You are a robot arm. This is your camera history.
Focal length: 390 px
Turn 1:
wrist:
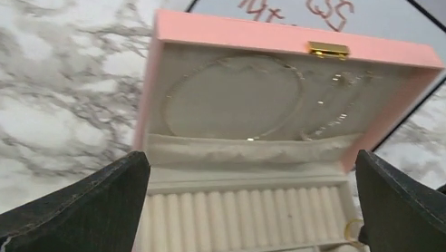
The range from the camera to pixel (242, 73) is twenty-nine centimetres.
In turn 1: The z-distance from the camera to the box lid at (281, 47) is twenty-five centimetres.
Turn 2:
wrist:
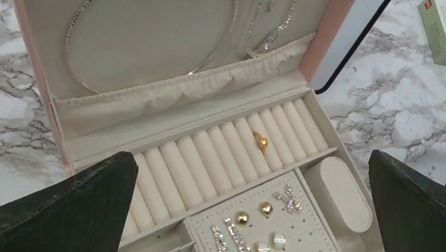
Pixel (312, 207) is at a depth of thirty-four centimetres.
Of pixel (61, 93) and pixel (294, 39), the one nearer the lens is pixel (61, 93).
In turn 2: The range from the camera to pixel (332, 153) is thirty-six centimetres.
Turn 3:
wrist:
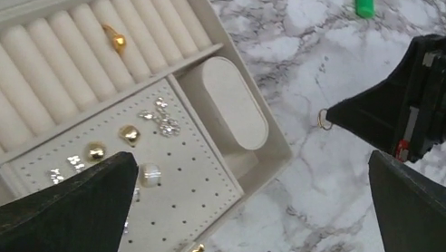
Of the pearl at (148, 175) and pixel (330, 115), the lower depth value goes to the pearl at (148, 175).
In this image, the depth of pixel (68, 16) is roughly twenty-four centimetres.
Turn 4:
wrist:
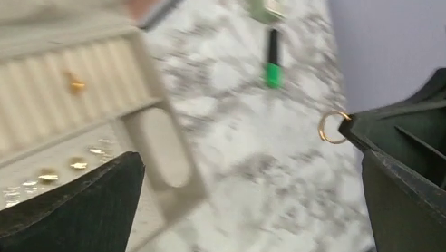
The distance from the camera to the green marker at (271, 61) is sixty-two centimetres.
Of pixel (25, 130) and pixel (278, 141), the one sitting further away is pixel (278, 141).
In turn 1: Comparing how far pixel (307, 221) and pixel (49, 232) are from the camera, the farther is pixel (307, 221).
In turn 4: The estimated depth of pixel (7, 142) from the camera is twenty-seven centimetres.
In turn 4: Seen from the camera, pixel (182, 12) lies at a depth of fifty-one centimetres.
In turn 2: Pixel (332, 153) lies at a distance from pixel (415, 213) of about twenty-seven centimetres.
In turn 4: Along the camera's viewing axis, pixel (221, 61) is fifty-five centimetres out.
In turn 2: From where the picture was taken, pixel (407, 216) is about ten centimetres away.
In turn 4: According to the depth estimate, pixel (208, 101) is fifty-one centimetres from the camera.
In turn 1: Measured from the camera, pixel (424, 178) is fifty-six centimetres away.
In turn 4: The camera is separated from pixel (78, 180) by twelve centimetres.
